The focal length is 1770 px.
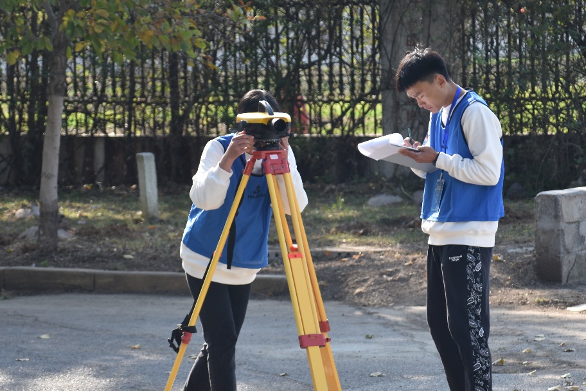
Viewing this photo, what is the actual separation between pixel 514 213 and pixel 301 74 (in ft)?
21.3

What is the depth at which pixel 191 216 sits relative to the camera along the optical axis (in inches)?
327

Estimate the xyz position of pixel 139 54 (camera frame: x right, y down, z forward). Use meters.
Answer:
(-2.33, -2.13, 26.79)

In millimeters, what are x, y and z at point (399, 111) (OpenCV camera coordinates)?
(1583, -1241, 26139)

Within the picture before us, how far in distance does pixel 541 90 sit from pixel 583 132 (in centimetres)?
87

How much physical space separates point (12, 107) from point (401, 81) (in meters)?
21.4

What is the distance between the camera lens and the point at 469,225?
300 inches

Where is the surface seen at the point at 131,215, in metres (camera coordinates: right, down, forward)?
(-2.15, 0.27, 23.48)

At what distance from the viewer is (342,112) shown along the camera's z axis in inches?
1072

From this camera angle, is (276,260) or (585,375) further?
(276,260)

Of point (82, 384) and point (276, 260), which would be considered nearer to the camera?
point (82, 384)

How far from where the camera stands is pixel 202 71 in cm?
2748

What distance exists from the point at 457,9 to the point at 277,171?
17.6m

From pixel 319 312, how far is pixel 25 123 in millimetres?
21667

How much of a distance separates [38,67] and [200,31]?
9.93 metres

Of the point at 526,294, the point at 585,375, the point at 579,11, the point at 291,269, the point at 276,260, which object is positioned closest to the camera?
the point at 291,269

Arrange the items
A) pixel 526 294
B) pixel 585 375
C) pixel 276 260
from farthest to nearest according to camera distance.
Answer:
pixel 276 260 > pixel 526 294 > pixel 585 375

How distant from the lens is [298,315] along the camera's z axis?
7.30 m

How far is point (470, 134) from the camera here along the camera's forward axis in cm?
766

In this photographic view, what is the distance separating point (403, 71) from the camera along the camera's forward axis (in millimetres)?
7794

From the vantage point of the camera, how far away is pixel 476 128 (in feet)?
25.0

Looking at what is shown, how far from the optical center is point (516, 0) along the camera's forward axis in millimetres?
23435

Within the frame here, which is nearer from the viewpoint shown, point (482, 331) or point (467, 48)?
point (482, 331)
